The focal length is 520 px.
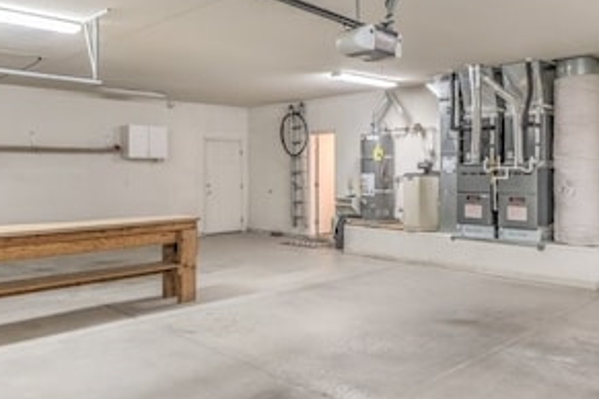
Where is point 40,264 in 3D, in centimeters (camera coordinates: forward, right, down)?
(734, -344, 85)

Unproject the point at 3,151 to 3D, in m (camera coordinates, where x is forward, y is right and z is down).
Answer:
(8.25, -4.43, -0.76)

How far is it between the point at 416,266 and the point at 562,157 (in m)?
2.29

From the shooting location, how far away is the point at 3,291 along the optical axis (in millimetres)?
4175

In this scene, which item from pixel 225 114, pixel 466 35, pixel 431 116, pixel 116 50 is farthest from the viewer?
pixel 225 114

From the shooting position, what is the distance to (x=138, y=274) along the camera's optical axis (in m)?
4.89

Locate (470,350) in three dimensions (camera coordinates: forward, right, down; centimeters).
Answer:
(362, 122, 106)

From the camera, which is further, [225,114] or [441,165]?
[225,114]

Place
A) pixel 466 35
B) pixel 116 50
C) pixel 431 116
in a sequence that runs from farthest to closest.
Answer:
pixel 431 116 > pixel 116 50 > pixel 466 35

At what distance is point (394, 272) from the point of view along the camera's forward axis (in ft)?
21.1

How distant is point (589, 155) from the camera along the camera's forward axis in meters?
5.55

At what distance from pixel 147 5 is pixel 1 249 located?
7.16 feet

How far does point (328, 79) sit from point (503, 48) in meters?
2.66

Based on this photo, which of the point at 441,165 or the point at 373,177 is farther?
the point at 373,177

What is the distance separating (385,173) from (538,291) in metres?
3.28

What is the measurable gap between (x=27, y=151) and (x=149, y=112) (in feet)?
6.90

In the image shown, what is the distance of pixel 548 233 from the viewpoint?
5959 mm

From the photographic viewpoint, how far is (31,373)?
3.47 m

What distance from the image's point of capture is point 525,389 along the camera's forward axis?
2951 millimetres

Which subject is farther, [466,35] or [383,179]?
[383,179]

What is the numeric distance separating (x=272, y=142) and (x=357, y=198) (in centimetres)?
272

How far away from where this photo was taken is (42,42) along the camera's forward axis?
5.47 m

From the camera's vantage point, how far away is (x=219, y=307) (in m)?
4.93
